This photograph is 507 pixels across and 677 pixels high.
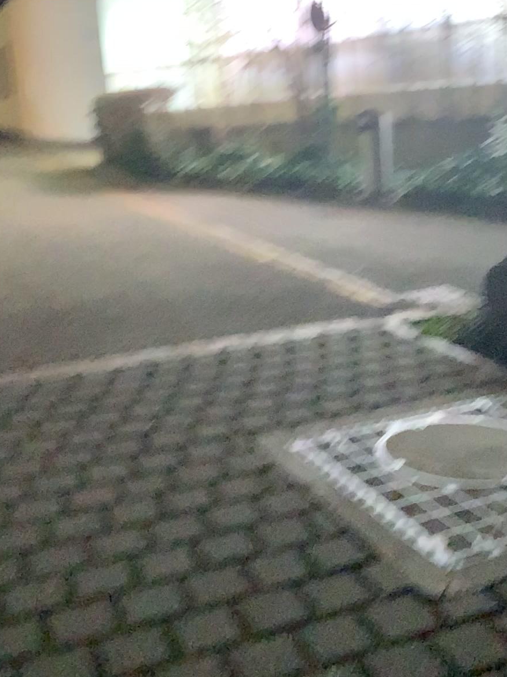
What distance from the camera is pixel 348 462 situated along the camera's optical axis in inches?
141

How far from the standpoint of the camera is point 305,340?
4.93 m

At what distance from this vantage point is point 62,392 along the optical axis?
4588 millimetres

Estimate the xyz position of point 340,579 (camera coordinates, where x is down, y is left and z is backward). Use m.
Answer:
(0.71, -0.26, -2.80)

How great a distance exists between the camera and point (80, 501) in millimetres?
3445

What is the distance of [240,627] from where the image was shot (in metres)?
2.60

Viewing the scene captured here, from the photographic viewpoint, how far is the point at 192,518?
10.7 ft

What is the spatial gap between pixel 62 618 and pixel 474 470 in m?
1.58

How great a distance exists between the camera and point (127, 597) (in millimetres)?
2799

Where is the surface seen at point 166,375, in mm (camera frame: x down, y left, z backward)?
(180, 430, -4696)

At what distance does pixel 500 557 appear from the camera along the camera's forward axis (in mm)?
2889

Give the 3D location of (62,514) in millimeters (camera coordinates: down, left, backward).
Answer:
(606, 661, -3349)

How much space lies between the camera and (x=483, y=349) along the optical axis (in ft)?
15.7
